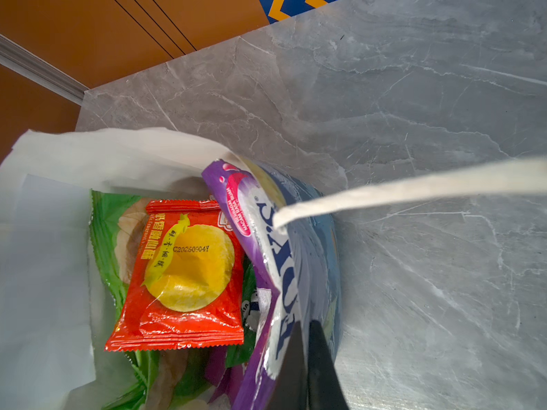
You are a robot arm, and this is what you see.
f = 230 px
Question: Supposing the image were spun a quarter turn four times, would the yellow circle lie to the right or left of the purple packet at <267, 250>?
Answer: Left.

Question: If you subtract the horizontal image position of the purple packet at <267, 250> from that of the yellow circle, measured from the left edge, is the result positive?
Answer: No.

